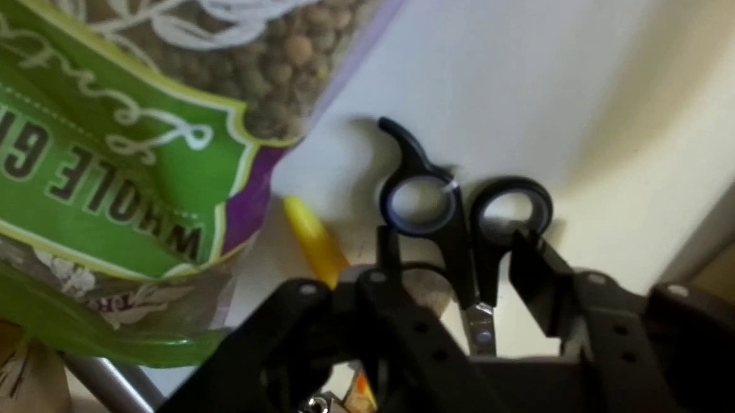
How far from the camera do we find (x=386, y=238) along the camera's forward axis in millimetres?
152

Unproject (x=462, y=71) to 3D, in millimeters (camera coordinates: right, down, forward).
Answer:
(29, -41, 139)

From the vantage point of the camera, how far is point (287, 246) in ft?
0.592

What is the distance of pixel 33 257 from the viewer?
115mm

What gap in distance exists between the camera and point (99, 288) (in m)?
0.123

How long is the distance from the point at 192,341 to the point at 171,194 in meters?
0.076

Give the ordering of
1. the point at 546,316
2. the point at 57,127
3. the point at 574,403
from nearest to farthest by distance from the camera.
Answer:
the point at 574,403
the point at 57,127
the point at 546,316

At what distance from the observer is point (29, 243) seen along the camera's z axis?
0.372ft

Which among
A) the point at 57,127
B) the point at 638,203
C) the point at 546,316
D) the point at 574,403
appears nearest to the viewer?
the point at 574,403

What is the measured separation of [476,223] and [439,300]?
0.040 metres

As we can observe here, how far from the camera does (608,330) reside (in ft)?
0.313

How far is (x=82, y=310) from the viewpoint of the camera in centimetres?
14.1

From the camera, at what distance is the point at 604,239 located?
169 millimetres

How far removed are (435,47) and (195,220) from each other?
0.084m

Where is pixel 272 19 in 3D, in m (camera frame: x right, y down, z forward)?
(-0.018, -0.036, 0.087)

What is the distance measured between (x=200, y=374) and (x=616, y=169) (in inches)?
5.52

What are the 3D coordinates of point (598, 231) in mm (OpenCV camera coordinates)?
(84, 9, 167)

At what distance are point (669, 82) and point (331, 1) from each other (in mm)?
108

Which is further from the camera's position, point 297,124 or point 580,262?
point 580,262

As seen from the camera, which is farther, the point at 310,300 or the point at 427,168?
the point at 427,168

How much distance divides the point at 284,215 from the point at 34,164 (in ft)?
0.263

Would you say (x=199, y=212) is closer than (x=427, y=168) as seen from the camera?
Yes

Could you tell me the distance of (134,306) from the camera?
5.27 inches
